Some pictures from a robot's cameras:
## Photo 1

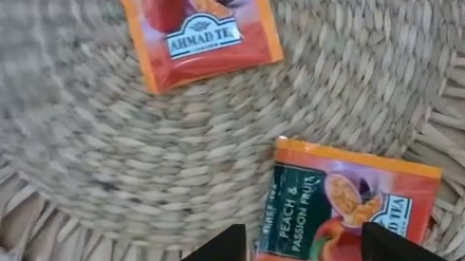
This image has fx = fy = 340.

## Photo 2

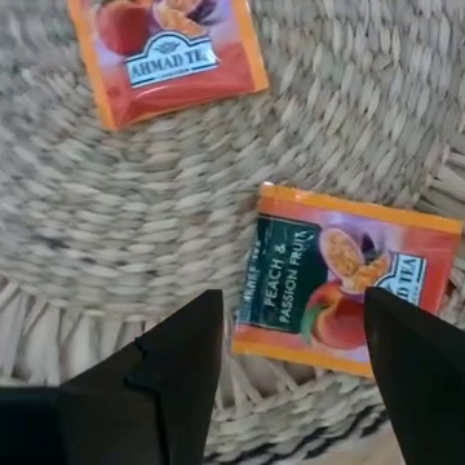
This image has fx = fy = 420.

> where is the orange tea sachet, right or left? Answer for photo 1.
Right.
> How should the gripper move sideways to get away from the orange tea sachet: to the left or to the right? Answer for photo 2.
Left.
